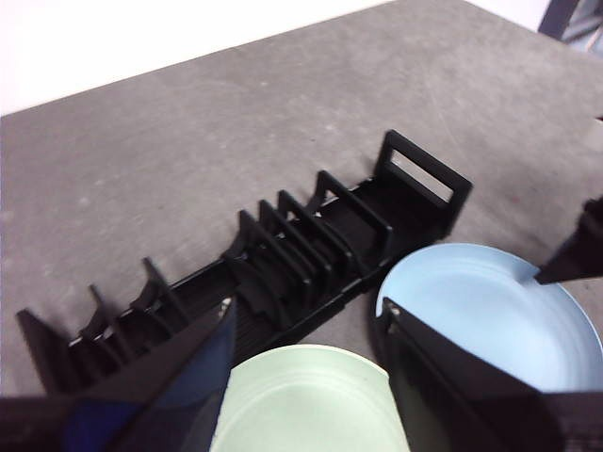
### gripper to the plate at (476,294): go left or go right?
Right.

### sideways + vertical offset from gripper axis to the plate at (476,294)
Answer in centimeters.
Right: 17.2 cm and down: 14.7 cm.

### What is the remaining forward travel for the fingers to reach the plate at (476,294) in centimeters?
27.3 cm.

